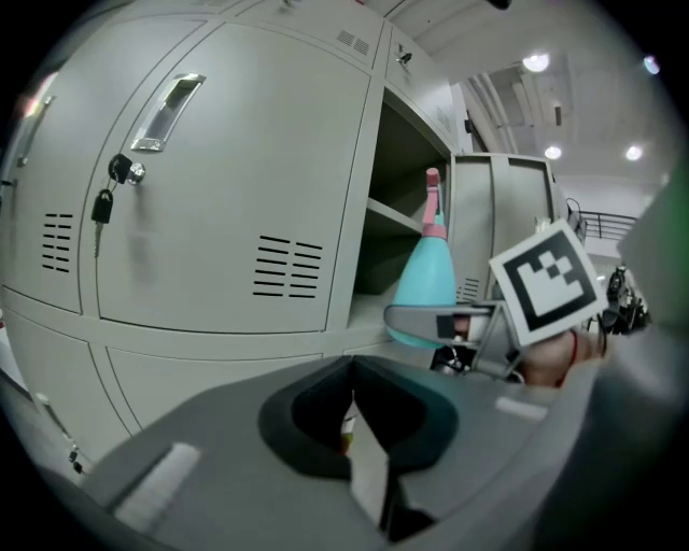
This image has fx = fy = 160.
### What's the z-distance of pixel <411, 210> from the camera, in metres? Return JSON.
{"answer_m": 0.472}

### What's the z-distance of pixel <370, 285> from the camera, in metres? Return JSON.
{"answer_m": 0.599}

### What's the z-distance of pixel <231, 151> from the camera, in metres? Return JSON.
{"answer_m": 0.112}

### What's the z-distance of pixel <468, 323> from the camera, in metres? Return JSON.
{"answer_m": 0.111}

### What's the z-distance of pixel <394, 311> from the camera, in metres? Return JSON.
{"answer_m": 0.164}

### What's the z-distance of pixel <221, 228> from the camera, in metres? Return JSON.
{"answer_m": 0.121}

